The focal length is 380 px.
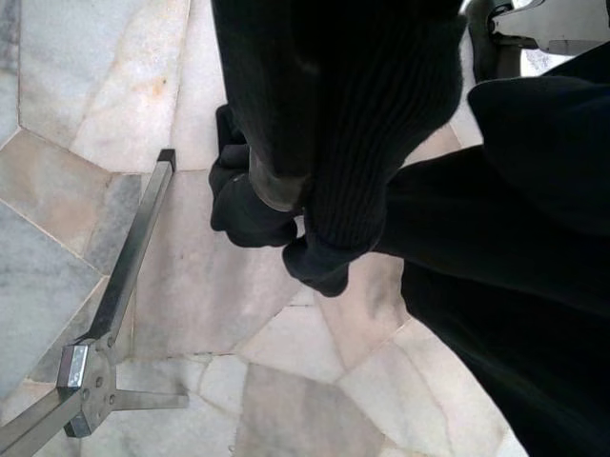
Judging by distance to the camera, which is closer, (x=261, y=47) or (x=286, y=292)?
(x=261, y=47)

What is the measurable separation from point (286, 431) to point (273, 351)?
0.513 ft

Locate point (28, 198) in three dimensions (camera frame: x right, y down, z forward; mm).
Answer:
(-443, -58, 595)

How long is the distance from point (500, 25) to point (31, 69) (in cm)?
71.8

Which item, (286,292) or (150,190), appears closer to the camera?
(150,190)

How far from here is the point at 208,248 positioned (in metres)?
0.625

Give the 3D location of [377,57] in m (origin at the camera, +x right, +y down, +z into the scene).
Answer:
(0.013, -0.033, 0.071)

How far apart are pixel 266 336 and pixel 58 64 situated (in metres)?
0.545

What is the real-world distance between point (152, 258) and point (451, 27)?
0.623 meters

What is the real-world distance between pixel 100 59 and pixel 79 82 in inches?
1.90

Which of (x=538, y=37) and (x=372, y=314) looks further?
(x=372, y=314)

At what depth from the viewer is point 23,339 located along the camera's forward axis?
61.9 cm

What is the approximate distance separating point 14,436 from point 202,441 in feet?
1.628

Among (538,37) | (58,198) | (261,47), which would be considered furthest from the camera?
(58,198)

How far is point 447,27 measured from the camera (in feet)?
0.220

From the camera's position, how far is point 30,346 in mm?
622

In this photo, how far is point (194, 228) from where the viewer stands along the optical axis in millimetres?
619

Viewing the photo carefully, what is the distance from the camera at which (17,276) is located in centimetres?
60.6

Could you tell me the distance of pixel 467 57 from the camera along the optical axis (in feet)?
2.001

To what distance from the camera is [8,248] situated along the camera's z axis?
1.969 feet

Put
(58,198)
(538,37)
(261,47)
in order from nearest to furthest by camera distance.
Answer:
1. (261,47)
2. (538,37)
3. (58,198)

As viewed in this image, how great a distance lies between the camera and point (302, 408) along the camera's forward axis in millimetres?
678

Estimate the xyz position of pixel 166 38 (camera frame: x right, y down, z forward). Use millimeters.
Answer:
(-219, -306, 585)
